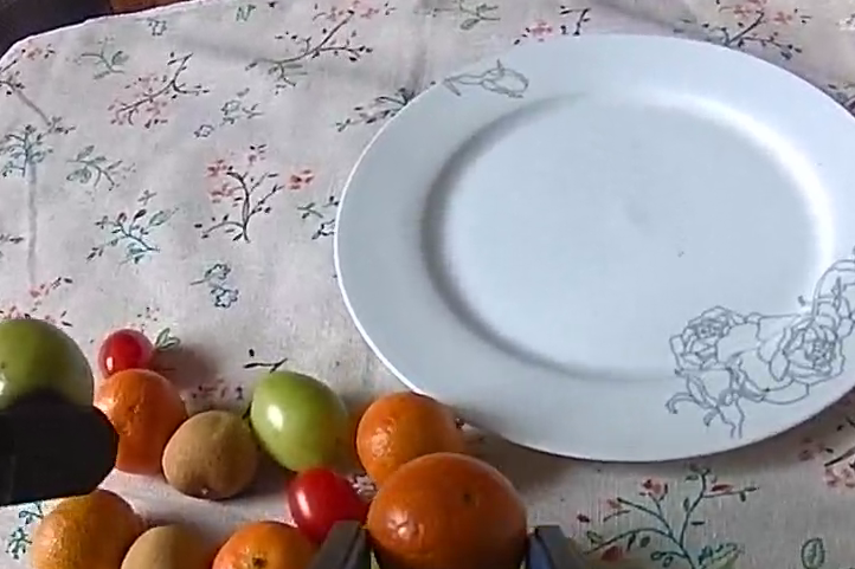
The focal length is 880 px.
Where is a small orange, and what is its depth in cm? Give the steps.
Position in the image: (142, 405)
Endpoints: (128, 369), (162, 471)
Span in pixels = √((162 − 128)² + (471 − 369)²) = 108 px
True span ≈ 3.3 cm
Depth = focal length × true span / span in pixels = 880 × 3.3 / 108 = 26.9 cm
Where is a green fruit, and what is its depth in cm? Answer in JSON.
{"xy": [24, 357], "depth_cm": 16.7}
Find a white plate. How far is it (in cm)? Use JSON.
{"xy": [609, 245], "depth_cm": 30.0}
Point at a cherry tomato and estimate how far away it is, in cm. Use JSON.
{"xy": [320, 496], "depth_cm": 23.9}
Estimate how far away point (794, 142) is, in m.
0.31
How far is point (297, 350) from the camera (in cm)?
29.4
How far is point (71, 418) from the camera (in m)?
0.16
